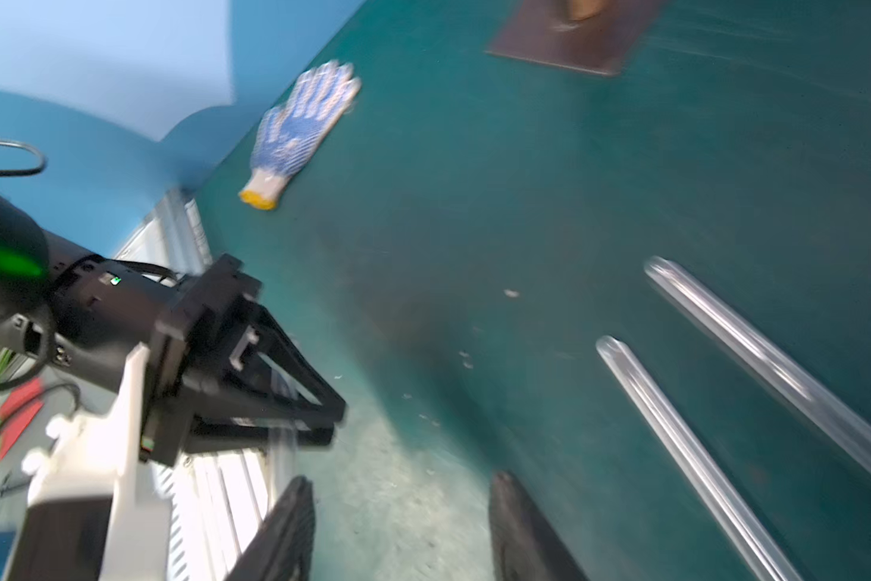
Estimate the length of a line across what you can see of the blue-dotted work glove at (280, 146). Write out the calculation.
True size ≈ 22.5 cm
Edge pixels: (242, 199), (339, 65)
Apparent size = √((339 - 242)² + (199 - 65)²) = 165 px
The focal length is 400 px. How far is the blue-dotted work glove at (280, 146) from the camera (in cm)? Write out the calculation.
Distance from the camera = focal length × true size / apparent size = 400 × 22.5 / 165 = 54.5 cm
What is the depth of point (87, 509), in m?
0.14
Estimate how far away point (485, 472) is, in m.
0.28
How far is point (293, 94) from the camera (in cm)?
61.4
